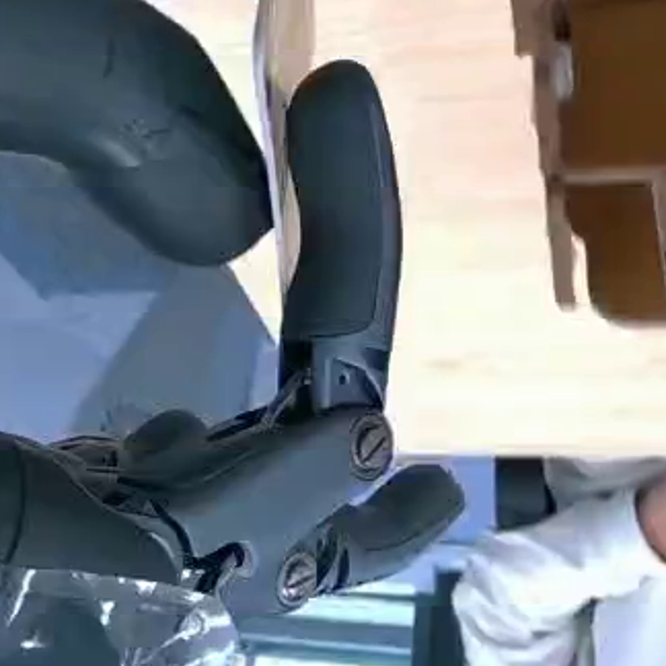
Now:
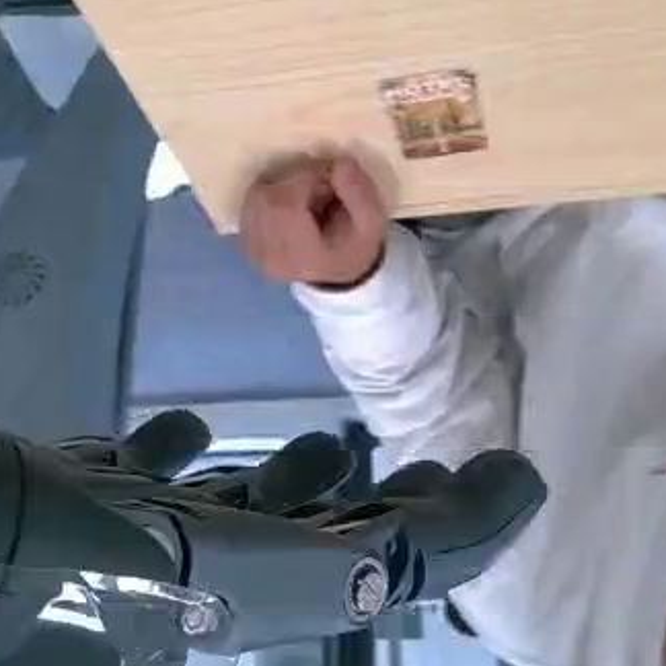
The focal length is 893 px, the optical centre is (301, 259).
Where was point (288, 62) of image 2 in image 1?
[434, 320]
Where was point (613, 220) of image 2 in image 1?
out of view
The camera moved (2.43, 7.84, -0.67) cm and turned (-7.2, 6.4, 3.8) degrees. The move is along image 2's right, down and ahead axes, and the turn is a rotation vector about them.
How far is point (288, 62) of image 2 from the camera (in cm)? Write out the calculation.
Same point in image 1: (434, 320)
Lens distortion: small
Corrected for the turn = (434, 320) rotated by (7.2, -6.4, -3.8) degrees = (333, 202)
Disparity in y = 202 - 62 = 140 px
Pixels from centre = 202 - 259 = -57 px
Depth = (focal length * move down - pixels from centre * move ahead) / disparity = (893 * 7.84 - (-57) * (-0.67)) / 140 = (7001.12 - 38.19) / 140 = 6962.93 / 140 = 49.7 cm
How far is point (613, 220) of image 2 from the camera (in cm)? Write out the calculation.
Same point in image 1: out of view, so can't triangulate
Depth ~ 89.2 cm
